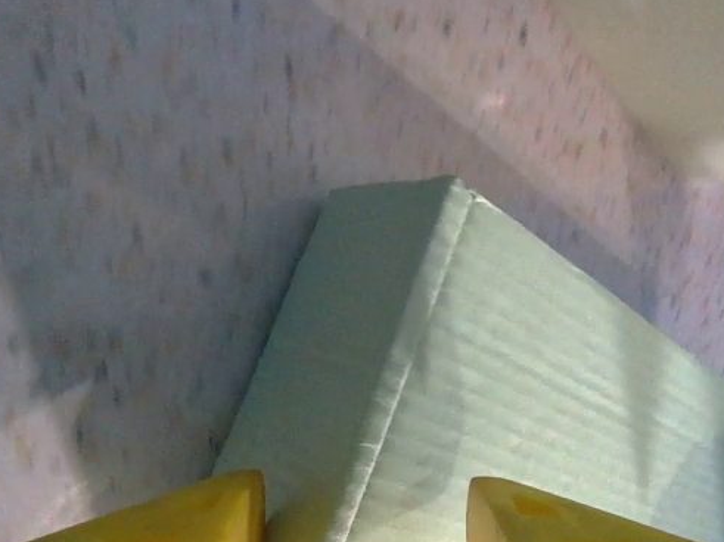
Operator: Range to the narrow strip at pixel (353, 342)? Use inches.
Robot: Roughly 3.9 in.
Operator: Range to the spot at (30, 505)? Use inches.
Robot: Roughly 4.1 in.
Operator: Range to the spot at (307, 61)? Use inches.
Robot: Roughly 5.1 in.
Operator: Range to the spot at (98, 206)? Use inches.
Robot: Roughly 4.2 in.
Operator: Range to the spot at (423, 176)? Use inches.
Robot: Roughly 5.8 in.
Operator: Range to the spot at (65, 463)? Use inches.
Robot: Roughly 4.2 in.
